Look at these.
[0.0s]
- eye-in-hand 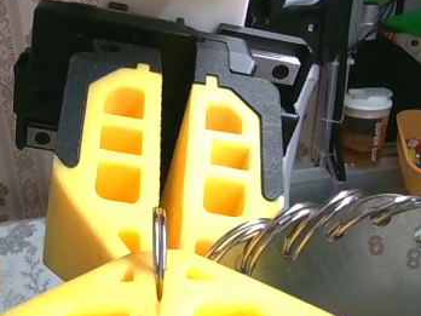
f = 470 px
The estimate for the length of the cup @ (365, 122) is 121 mm.
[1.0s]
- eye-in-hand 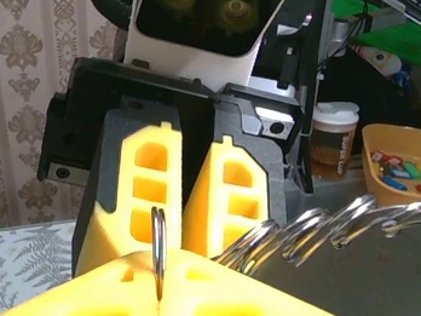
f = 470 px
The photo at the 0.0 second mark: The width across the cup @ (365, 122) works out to 79 mm.
